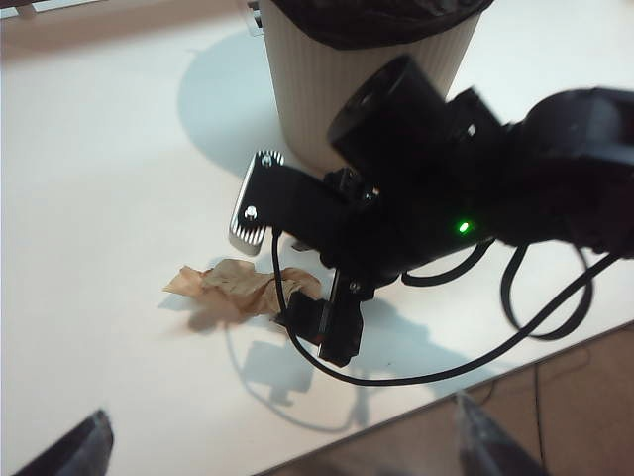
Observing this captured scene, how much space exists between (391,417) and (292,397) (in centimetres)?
9.1

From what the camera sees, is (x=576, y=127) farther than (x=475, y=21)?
No

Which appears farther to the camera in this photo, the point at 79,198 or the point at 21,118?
the point at 21,118

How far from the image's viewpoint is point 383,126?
220 mm

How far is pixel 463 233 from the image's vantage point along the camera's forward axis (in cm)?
25.1

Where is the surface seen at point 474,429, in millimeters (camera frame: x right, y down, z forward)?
(28, 35, 84)

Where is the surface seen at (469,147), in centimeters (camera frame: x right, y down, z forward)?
(7.0, -4.5, 22.1)

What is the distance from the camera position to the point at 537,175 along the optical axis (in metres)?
0.20

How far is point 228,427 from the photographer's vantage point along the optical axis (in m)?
0.40

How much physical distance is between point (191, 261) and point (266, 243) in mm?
81

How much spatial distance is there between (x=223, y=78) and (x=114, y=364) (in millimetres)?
393

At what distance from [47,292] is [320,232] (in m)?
0.33

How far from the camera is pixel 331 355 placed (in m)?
0.29

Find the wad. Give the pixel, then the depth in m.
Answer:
(243,291), 0.433 m

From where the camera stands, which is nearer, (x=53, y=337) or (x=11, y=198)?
(x=53, y=337)

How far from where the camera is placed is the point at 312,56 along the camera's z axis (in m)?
0.39

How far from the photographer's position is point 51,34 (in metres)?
0.66

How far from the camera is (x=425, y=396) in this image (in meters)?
0.41

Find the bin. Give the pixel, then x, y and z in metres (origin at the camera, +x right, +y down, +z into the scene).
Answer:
(338,89), at (0.012, -0.136, 0.409)
